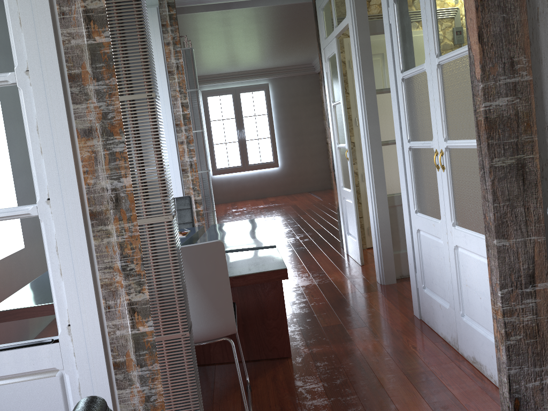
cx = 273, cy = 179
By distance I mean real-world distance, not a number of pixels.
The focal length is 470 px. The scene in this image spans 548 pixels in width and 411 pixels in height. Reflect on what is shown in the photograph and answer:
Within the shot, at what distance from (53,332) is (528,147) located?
170 cm

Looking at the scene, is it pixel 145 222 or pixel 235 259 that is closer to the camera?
pixel 145 222

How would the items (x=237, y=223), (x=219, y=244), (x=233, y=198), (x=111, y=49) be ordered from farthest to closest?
1. (x=233, y=198)
2. (x=237, y=223)
3. (x=219, y=244)
4. (x=111, y=49)

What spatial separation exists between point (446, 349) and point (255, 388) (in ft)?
3.63

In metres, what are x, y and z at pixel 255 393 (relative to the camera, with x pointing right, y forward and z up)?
(-0.10, 2.48, -1.12)

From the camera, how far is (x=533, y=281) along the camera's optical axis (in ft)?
5.28

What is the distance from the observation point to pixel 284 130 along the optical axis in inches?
445

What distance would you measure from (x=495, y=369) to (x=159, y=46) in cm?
383

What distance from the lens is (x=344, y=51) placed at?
505 cm

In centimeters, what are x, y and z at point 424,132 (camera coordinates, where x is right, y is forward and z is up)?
(87, 274, 27)

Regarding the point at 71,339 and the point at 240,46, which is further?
the point at 240,46

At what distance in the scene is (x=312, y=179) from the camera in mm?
11440

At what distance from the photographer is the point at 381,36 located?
12.8 ft

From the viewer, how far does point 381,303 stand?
3.54m

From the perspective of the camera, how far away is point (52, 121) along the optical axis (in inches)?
59.9

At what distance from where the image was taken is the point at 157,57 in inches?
179

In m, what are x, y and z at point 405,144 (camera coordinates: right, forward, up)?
(0.84, 3.02, 0.22)

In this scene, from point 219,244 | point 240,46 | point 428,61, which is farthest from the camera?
point 240,46

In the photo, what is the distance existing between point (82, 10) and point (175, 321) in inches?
41.1

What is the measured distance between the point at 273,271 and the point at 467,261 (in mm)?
994

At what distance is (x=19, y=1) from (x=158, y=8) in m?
3.24

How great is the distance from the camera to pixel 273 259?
8.40 ft

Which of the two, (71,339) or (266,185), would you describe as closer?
(71,339)
